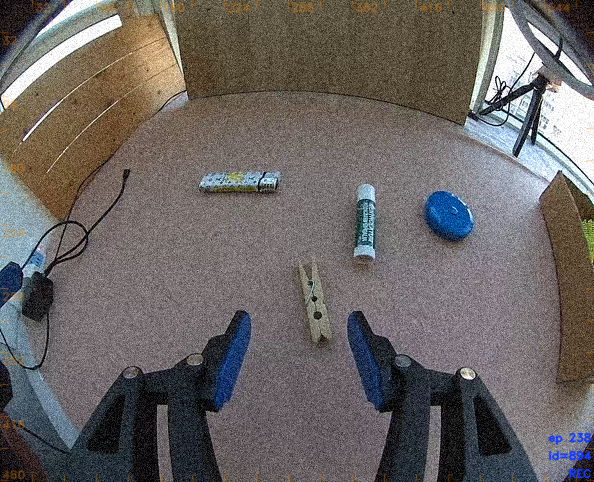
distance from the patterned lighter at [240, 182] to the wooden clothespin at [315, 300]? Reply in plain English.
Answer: Roughly 131 millimeters in a straight line.
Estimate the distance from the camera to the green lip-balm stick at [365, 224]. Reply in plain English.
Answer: Approximately 165 millimeters.
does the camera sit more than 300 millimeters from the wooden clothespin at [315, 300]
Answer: no
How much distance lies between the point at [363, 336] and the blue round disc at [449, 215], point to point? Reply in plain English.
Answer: Approximately 145 millimeters.
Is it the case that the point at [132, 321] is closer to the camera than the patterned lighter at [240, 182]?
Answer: yes
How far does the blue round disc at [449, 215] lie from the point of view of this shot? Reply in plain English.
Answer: 165 millimeters.
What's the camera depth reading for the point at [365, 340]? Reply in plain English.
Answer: About 89 millimeters from the camera.
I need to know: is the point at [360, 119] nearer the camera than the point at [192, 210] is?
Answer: no
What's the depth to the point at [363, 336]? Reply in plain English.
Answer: It's roughly 91 millimeters from the lens.
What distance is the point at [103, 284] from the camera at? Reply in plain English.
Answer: It's about 177 millimeters away.
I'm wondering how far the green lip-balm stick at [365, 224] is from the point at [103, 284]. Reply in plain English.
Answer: Just about 263 millimeters.
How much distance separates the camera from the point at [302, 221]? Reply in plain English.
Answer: Maybe 189 millimeters.
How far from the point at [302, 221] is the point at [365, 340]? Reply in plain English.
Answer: It's about 122 millimeters.
